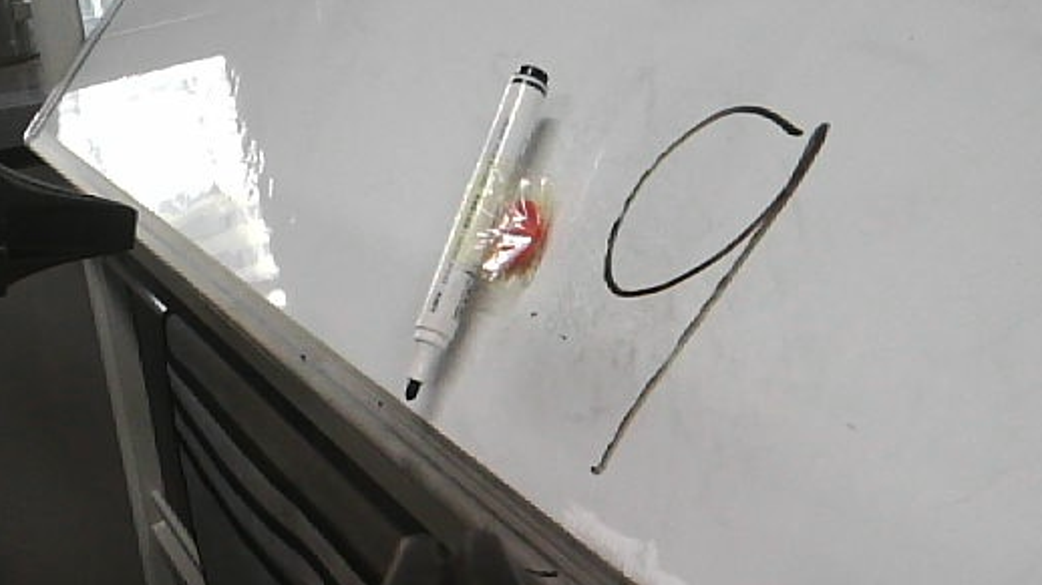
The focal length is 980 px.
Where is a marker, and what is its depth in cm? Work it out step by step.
Location: (513, 125)
Edges: (406, 395), (537, 69)
Span in pixels = √((537 − 406)² + (395 − 69)²) = 351 px
Physical span ≈ 13.4 cm
Depth = focal length × physical span / span in pixels = 980 × 13.4 / 351 = 37.4 cm
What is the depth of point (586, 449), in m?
0.314
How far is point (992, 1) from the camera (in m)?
0.288
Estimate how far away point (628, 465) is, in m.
0.302
